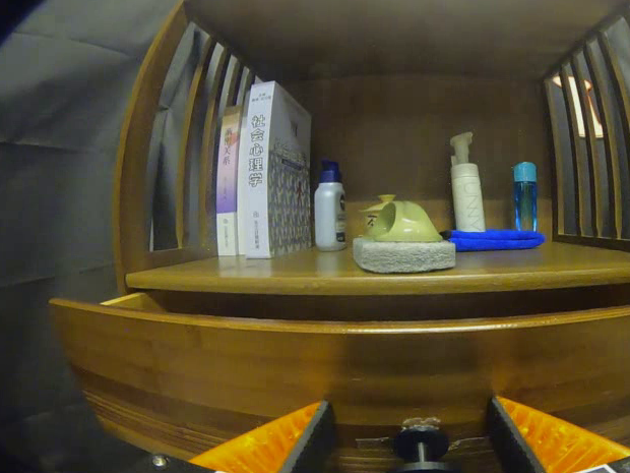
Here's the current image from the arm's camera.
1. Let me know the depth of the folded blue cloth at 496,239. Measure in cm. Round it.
36 cm
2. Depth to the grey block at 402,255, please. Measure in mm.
226 mm
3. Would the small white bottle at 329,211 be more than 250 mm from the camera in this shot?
Yes
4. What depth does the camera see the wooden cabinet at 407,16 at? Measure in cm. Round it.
35 cm
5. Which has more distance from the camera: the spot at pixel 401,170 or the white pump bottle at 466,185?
The spot at pixel 401,170
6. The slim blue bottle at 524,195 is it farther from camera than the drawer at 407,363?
Yes
